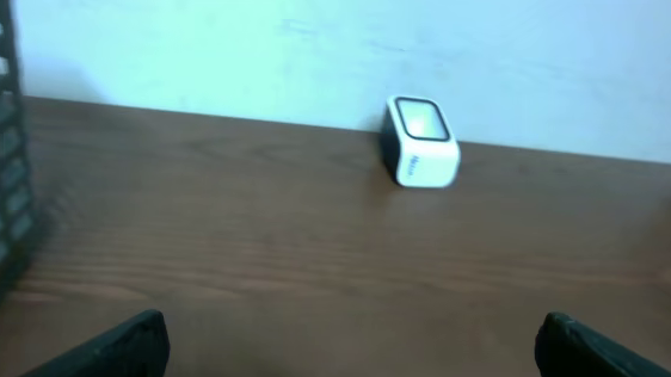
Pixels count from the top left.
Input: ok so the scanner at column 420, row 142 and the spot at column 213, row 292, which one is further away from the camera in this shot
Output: the scanner at column 420, row 142
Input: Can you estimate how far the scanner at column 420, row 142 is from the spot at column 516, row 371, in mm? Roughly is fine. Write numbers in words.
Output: two hundred ninety-four millimetres
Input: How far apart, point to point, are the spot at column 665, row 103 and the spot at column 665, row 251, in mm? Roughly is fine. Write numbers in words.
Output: three hundred seventy-seven millimetres
